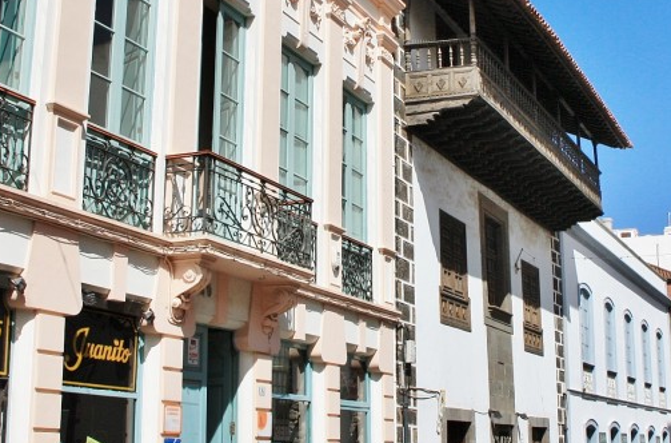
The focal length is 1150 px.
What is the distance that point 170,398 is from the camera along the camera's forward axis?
1169 cm

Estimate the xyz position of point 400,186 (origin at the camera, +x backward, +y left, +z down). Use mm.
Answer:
(-18220, -1042, -565)

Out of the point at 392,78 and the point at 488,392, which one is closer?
the point at 392,78

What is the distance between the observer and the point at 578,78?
2419cm

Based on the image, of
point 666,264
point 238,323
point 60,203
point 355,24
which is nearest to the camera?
point 60,203

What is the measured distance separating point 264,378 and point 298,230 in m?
1.75

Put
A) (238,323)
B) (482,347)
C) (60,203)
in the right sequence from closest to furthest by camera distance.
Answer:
(60,203), (238,323), (482,347)

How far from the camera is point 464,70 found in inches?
741

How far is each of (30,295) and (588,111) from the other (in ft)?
62.9

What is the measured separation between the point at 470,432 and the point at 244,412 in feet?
27.2

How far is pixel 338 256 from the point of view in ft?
50.8

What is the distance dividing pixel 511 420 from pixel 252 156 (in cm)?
1107

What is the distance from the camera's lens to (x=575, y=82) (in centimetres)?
2460

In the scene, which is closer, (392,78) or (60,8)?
(60,8)

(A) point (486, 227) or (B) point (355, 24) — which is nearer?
(B) point (355, 24)

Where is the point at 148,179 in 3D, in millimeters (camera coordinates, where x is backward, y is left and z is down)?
(-11698, 1884, -430)

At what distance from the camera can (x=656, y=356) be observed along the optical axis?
3790cm

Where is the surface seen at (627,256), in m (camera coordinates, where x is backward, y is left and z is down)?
(-34.55, -8.85, 1.07)

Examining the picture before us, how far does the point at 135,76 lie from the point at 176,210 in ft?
4.74

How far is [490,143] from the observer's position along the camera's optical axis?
20895 millimetres

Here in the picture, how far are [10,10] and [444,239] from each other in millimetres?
11216

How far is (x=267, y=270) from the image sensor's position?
41.3 ft

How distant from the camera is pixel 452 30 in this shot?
21.8 metres
